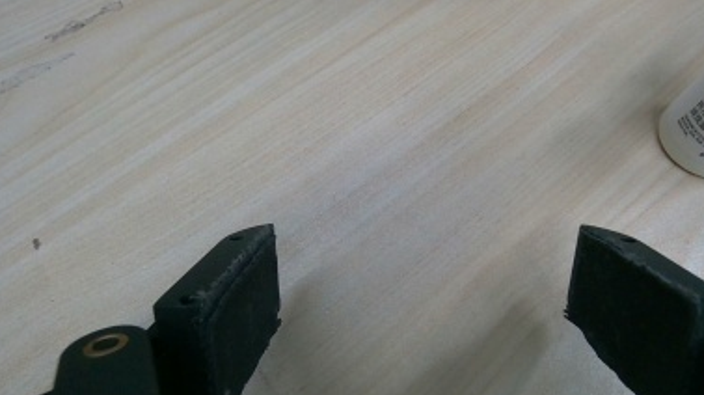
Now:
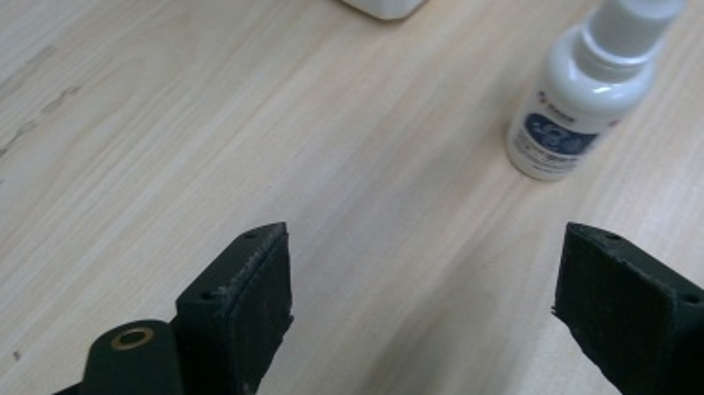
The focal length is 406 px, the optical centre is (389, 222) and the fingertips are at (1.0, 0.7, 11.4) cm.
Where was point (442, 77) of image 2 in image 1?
[585, 45]
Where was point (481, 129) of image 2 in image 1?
[629, 106]
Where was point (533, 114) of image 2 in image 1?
out of view
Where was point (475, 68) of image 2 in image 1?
[628, 42]
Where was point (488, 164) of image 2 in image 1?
[634, 147]
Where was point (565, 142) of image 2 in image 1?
out of view
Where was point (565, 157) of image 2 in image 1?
out of view
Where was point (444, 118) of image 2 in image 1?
[585, 87]
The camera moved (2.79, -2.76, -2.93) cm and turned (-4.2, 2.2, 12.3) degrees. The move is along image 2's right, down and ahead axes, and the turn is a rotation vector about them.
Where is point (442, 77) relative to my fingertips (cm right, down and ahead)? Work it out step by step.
In image 1: (585, 45)
Lens distortion: small
Without the rotation = (585, 45) rotated by (4.2, -2.2, -12.3) degrees = (527, -26)
Shift in y = -26 - 77 = -103 px
Pixels from centre = -26 - 222 = -248 px
Depth = (focal length × move down - pixels from centre × move ahead) / shift = (406 × (-2.76) - (-248) × (-2.93)) / (-103) = (-1120.56 - 726.64) / (-103) = -1847.2 / (-103) = 17.9 cm
Right of the camera = (x - centre x) × depth / focal length = (442 - 389) × 17.9 / 406 = 2.3 cm
Down from the camera = (y - centre y) × depth / focal length = (77 - 222) × 17.9 / 406 = -6.4 cm
Offset = (right, down, depth) - fingertips = (2.3, -6.4, 17.9) - (1.0, 0.7, 11.4) = (1.3, -7.1, 6.5) cm
Would the fingertips close on that exact spot? no
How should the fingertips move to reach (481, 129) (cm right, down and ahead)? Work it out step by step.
In image 1: (629, 106)
Lens distortion: small
Without the rotation = (629, 106) rotated by (4.2, -2.2, -12.3) degrees = (582, 28)
Shift in x = 582 - 481 = 101 px
Pixels from centre = 582 - 389 = 193 px
Depth = (focal length × move right - pixels from centre × move ahead) / shift = (406 × 2.79 - 193 × (-2.93)) / 101 = (1132.74 - (-565.49)) / 101 = 1698.23 / 101 = 16.8 cm
Right of the camera = (x - centre x) × depth / focal length = (481 - 389) × 16.8 / 406 = 3.8 cm
Down from the camera = (y - centre y) × depth / focal length = (129 - 222) × 16.8 / 406 = -3.8 cm
Offset = (right, down, depth) - fingertips = (3.8, -3.8, 16.8) - (1.0, 0.7, 11.4) = (2.8, -4.5, 5.4) cm
Would the fingertips close on that exact spot? no
